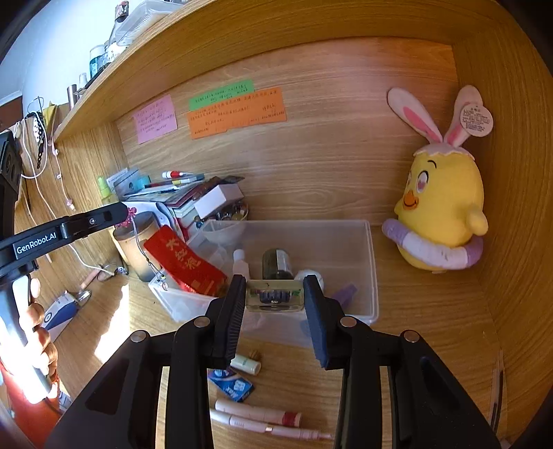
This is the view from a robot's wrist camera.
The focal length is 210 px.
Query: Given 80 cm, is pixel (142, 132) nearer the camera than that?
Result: yes
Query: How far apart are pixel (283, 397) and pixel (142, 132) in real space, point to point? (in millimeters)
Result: 593 mm
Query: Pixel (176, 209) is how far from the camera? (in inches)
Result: 14.7 in
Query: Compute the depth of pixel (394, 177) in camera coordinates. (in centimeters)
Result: 32.3 cm
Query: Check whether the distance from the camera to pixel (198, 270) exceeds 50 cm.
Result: no
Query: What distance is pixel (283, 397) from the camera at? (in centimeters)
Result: 16.2 cm
